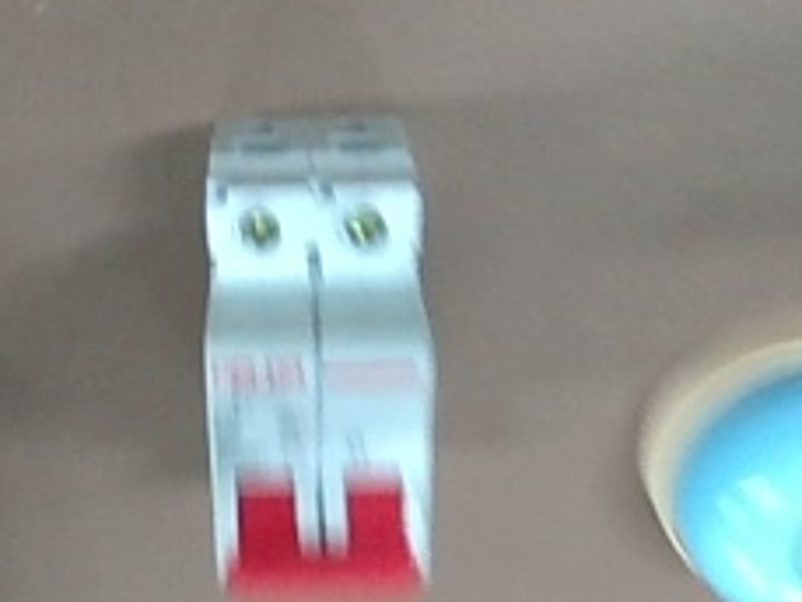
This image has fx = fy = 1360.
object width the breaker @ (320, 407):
3.7cm.
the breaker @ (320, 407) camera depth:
22.0cm.
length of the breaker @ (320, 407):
8.9cm.
